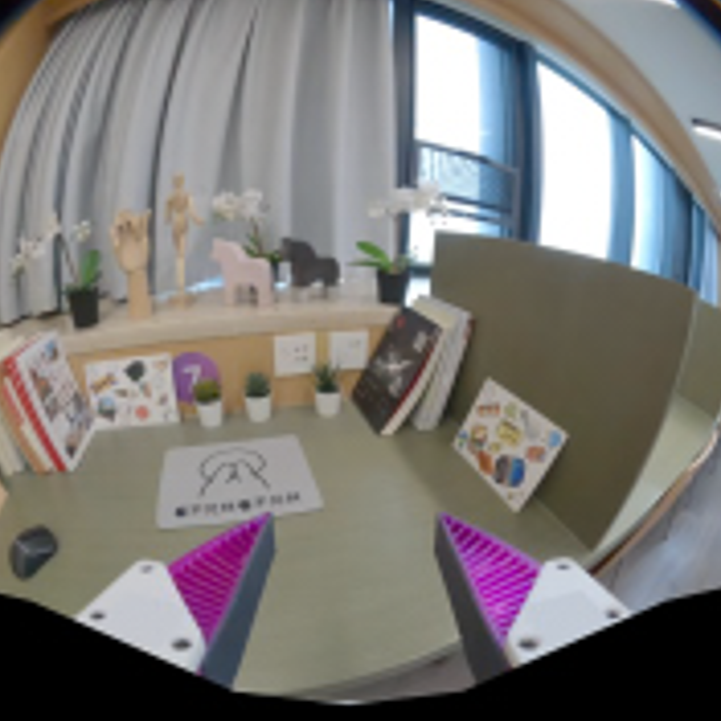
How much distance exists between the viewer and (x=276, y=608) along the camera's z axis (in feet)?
1.07

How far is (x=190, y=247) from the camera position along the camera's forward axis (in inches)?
36.93

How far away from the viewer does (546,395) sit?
0.49 metres

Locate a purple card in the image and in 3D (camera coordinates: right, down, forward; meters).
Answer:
[194, 374], at (-0.338, 0.026, 0.679)

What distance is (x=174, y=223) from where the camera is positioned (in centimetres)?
70.6

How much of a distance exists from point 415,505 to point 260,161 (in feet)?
3.22

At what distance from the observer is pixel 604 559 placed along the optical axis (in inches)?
18.69

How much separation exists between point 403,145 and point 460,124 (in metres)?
0.36

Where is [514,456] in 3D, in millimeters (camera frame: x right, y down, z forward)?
(249, 152, 526)

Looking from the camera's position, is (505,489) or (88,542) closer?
(88,542)

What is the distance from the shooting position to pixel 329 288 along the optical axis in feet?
2.69

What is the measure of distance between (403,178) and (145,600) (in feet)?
4.35

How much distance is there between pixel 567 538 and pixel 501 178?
1446 millimetres

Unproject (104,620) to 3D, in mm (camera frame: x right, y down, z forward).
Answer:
(-67, 67, 54)

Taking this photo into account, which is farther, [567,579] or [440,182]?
[440,182]

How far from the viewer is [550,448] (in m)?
0.47

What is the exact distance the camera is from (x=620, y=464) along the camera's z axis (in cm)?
35.6

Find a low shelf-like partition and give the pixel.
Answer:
[190, 321]
